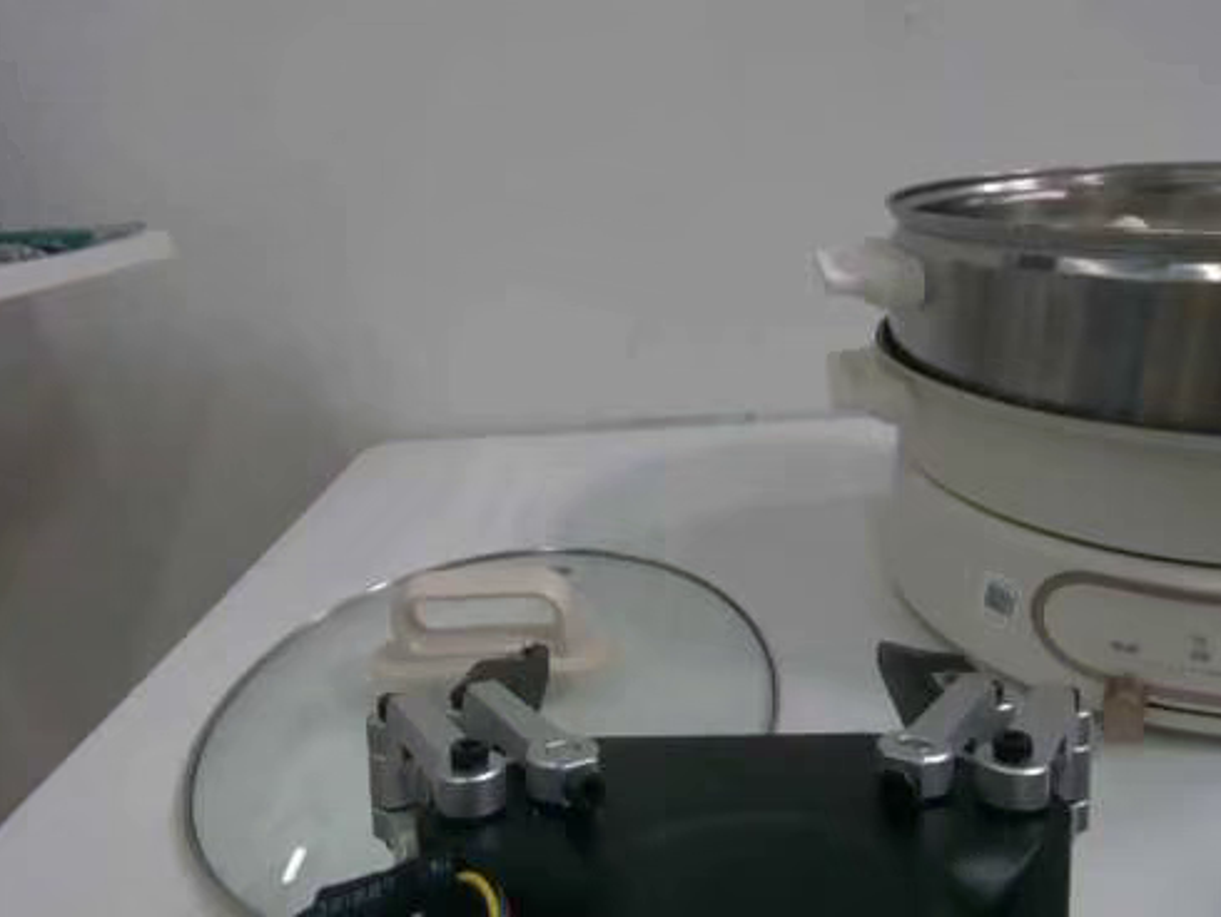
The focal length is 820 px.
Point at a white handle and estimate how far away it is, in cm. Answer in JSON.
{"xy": [873, 272], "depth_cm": 38.6}
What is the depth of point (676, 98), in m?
0.649
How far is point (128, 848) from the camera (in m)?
0.341
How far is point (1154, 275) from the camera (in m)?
0.287
